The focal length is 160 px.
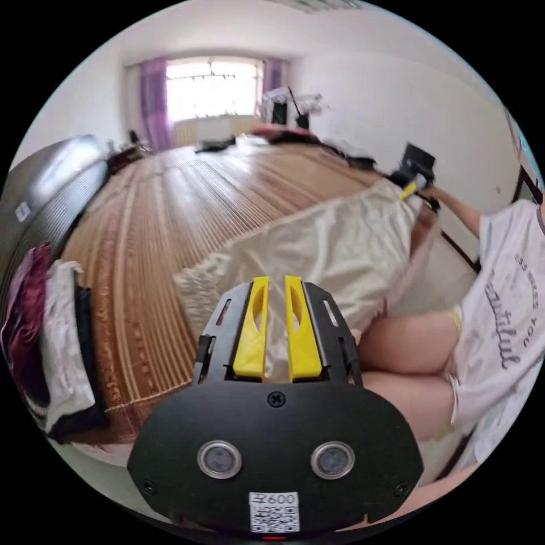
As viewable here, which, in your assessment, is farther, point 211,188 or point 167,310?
point 211,188

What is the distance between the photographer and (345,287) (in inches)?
14.24

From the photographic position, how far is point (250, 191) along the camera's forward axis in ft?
2.07

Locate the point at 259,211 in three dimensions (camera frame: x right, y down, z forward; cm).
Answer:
(-5.8, -23.5, 53.8)

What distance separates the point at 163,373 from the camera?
0.22m

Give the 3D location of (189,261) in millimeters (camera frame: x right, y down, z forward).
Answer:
(-219, -42, 373)

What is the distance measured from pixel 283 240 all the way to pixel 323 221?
0.594ft

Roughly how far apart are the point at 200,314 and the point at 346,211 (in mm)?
619

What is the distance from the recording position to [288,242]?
1.407 ft

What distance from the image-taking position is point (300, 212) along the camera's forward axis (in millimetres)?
558

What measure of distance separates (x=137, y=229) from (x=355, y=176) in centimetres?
129.3

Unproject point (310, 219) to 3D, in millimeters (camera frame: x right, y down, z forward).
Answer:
(116, -196, 510)

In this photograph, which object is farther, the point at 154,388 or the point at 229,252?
the point at 229,252

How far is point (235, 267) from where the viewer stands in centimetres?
34.5

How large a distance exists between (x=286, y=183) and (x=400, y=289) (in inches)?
26.73

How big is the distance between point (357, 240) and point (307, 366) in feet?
1.68

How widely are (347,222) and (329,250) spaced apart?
0.636ft

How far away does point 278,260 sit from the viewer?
1.251 feet

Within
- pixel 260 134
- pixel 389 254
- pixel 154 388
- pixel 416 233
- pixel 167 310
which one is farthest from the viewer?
pixel 260 134

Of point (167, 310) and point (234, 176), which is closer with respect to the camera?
point (167, 310)

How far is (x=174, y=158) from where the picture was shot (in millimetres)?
989

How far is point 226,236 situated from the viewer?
0.44 m

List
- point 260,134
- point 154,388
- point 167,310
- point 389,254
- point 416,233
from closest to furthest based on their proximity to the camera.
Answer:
point 154,388 → point 167,310 → point 389,254 → point 416,233 → point 260,134
